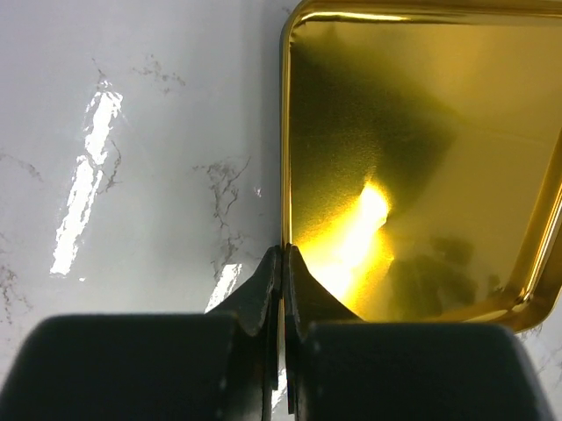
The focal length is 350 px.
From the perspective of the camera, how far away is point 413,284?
0.188 metres

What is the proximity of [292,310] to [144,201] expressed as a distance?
0.252 feet

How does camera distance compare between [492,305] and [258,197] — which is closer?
[258,197]

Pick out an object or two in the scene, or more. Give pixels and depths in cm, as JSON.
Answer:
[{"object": "gold lid", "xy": [421, 159], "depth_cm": 15.9}]

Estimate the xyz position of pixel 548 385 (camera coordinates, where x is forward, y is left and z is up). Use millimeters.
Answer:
(285, -220, -145)

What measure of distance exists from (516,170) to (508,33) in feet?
0.227

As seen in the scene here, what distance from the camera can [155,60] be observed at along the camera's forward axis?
11.2cm

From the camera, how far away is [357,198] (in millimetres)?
156

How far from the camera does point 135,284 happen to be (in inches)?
5.49

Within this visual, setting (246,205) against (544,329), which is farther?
(544,329)

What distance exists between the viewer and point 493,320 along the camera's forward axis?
8.50 inches

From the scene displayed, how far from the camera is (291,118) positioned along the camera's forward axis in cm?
13.3

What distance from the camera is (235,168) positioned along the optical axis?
0.134 metres

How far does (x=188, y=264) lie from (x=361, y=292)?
3.50 inches

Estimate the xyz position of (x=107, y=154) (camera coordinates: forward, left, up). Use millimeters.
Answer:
(118, 62, 20)

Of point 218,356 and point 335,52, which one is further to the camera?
point 335,52

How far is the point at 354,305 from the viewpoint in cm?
17.9

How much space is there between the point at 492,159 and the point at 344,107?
8.9 centimetres
